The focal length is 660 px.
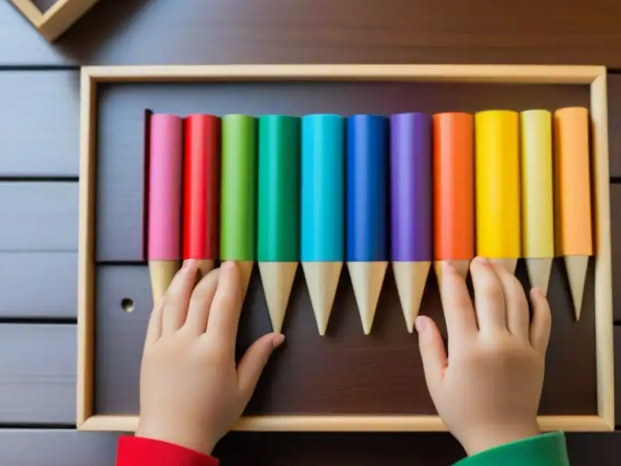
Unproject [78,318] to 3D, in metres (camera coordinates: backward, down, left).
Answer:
(-0.50, 0.06, 0.17)

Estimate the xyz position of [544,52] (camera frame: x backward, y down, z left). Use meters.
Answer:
(-0.50, -0.14, -0.18)

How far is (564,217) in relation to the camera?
1.56ft

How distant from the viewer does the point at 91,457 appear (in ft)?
1.68

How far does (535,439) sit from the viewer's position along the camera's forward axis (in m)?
0.43

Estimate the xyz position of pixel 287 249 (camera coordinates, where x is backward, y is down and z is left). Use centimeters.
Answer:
(-48, 1, 2)

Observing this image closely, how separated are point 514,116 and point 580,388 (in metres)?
0.21

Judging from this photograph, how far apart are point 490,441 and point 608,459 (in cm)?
13

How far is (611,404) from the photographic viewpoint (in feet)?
1.55

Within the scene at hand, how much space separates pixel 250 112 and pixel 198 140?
5 centimetres

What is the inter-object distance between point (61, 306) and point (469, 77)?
356mm

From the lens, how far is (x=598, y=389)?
48 centimetres

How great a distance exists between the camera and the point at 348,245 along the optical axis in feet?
1.58

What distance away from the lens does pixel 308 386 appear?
490 millimetres

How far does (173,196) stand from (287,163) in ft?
0.29

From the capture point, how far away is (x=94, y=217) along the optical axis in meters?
0.50

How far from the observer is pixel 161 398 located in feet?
1.51

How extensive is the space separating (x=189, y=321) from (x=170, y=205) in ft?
0.28
